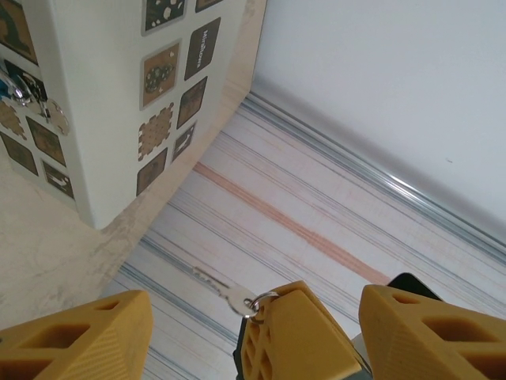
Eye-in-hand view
Distance from the jaw tips to the padlock at 18,85 along the approach axis? About 0.09 meters.
Is the white box at 103,127 left or right of the robot hand? Left.
Along the direction of approach, how far does the white box at 103,127 lie ahead of the tips? About 0.10 meters.
Which way should you move, and how far in each direction, so you point directly at the padlock at 18,85? 0.12 meters to the left, then 0.05 meters up.
vertical offset, wrist-cam image, gripper line to the white box at 103,127 0.03 meters up.
